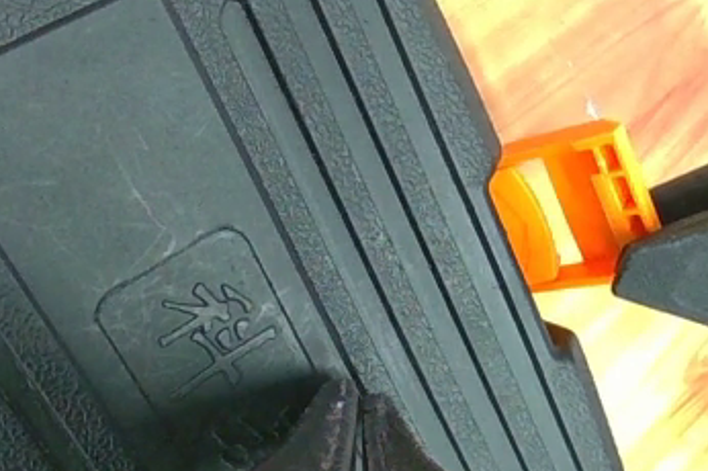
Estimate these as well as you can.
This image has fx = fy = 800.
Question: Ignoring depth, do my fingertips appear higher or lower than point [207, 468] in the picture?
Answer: higher

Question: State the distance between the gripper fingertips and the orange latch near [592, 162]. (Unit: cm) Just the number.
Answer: 7.3

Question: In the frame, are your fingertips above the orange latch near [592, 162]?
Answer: no

